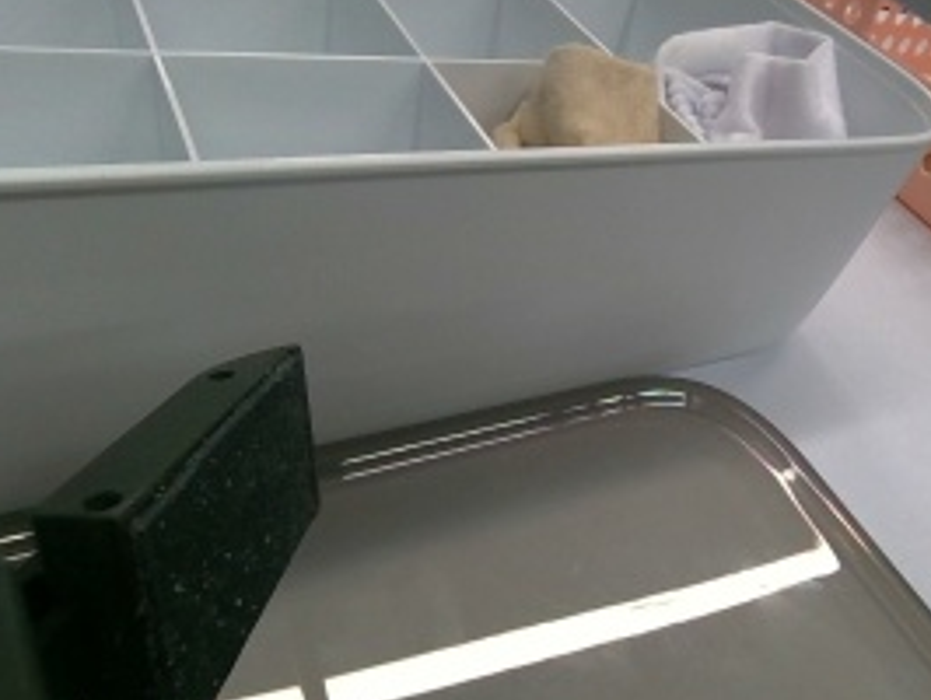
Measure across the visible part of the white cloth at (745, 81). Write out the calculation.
True size ≈ 5.2 cm
Opposite edges: (663, 84), (835, 79)
Size in the image = √((835 - 663)² + (84 - 79)²) = 172 px
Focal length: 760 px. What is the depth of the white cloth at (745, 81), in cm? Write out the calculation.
Depth = focal length · true size / size in the image = 760 · 5.2 / 172 = 23.0 cm
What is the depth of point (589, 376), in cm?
19.4
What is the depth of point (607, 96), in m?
0.198
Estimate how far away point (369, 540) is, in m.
0.155
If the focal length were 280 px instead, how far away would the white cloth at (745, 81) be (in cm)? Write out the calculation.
Depth = focal length · true size / size in the image = 280 · 5.2 / 172 = 8.5 cm
